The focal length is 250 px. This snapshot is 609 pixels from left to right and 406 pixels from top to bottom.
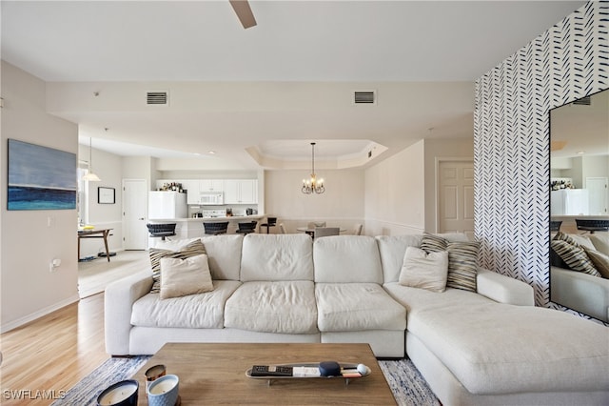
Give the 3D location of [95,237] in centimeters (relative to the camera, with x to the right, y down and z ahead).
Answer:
(-466, 78, 562)

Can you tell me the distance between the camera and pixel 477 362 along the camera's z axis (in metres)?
1.28

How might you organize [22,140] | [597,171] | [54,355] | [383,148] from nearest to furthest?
[597,171]
[54,355]
[22,140]
[383,148]

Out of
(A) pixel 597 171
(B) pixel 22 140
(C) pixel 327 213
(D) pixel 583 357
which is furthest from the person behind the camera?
(C) pixel 327 213

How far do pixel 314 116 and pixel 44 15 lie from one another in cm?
255

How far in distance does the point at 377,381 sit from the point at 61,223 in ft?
13.0

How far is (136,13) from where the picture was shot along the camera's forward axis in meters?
1.96

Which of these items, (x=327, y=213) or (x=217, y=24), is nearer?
(x=217, y=24)

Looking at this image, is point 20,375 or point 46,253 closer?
point 20,375

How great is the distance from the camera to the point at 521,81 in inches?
95.8

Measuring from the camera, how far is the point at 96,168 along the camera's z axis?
20.6ft

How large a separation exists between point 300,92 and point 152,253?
236 centimetres

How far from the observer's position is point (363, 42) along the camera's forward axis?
7.62 ft

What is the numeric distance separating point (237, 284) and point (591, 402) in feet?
7.97

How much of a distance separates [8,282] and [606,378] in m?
4.74

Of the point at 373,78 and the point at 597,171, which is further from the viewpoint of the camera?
the point at 373,78

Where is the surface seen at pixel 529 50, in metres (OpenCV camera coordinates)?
(2.09, -1.41, 2.34)

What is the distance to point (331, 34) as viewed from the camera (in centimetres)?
222

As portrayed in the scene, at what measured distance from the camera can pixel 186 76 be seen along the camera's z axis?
2908mm

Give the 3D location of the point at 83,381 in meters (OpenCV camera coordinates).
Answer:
(-1.57, 1.27, 1.79)

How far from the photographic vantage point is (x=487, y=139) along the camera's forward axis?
2.90 metres

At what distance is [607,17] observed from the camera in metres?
1.76

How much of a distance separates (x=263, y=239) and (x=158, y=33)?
6.90ft
